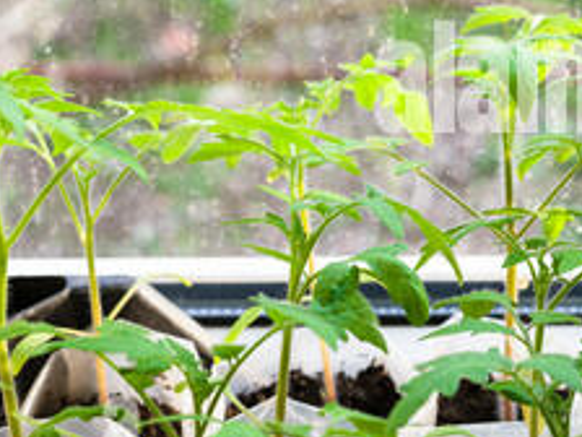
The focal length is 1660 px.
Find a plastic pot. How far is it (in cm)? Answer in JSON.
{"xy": [61, 316], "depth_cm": 90.5}
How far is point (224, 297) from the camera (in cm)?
103.8
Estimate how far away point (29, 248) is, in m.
1.053
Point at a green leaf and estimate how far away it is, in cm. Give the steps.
Location: (398, 282)
Edge pixels: (372, 251), (427, 318)
Span in pixels = √((427 − 372)² + (318 − 251)²) = 87 px
Actual span ≈ 3.5 cm
Distance = focal length × actual span ÷ span in pixels = 1660 × 3.5 ÷ 87 = 66.8 cm
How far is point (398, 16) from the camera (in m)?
1.020
